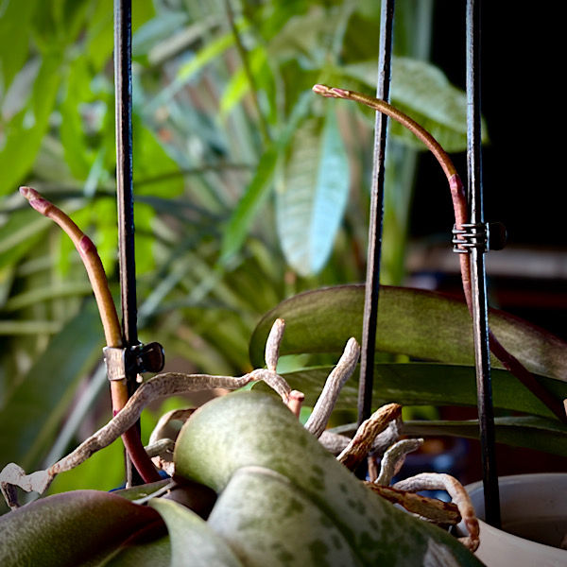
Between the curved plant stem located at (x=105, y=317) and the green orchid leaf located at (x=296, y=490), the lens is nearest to the green orchid leaf.
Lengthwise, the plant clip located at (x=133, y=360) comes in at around 26 mm.
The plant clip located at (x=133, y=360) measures 11 mm across.
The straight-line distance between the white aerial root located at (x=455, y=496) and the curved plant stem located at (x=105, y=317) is 160 mm.
